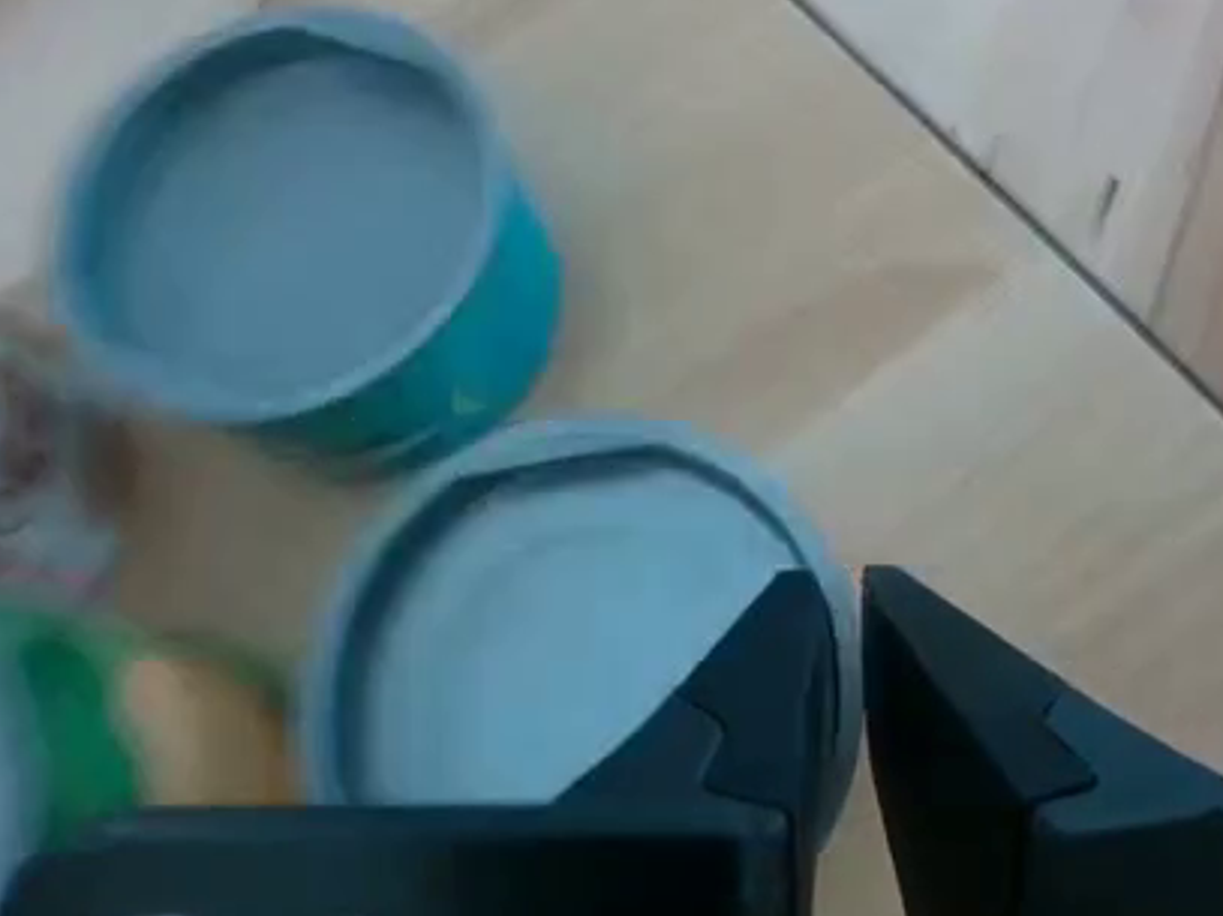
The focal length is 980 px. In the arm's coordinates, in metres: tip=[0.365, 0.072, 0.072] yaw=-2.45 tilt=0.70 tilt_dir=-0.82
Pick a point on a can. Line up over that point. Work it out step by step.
Can: pixel (308, 265)
Spot straight below the gripper: (826, 692)
Gap right in the picture ≈ -0.075 m
Gap up in the picture ≈ 0.053 m
Picture right, in the arm's axes = (cos(yaw), sin(yaw)) = (cos(-2.45), sin(-2.45)) = (-0.770, -0.638)
Picture up, in the arm's axes = (-sin(yaw), cos(yaw)) = (0.638, -0.770)
Move = gap right × picture right + gap up × picture up = -0.075 × (-0.770, -0.638) + 0.053 × (0.638, -0.770) = (0.092, 0.007) m
New position = tip + move = (0.365, 0.072) + (0.092, 0.007) = (0.457, 0.079) m
Length of the move = √(0.092² + 0.007²) = 0.092 m
Lined up already (within 0.02 m)? 0.092 ≥ 0.02, so no
